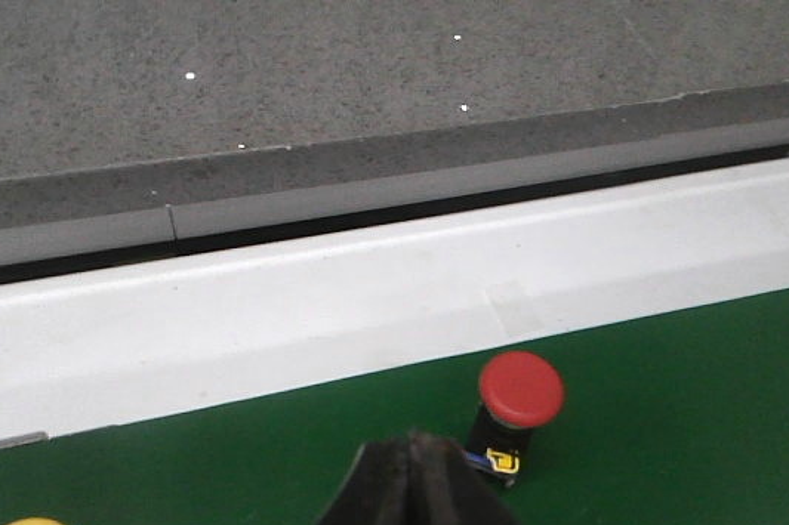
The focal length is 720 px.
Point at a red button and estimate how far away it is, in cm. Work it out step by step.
Location: (523, 391)
Endpoints: (483, 370), (560, 408)
Size in the image = √((560 − 483)² + (408 − 370)²) = 86 px
True size ≈ 3.9 cm
Depth = focal length × true size ÷ size in the image = 720 × 3.9 ÷ 86 = 32.7 cm
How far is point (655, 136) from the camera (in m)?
0.579
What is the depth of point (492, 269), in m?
0.552
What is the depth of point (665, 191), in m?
0.623
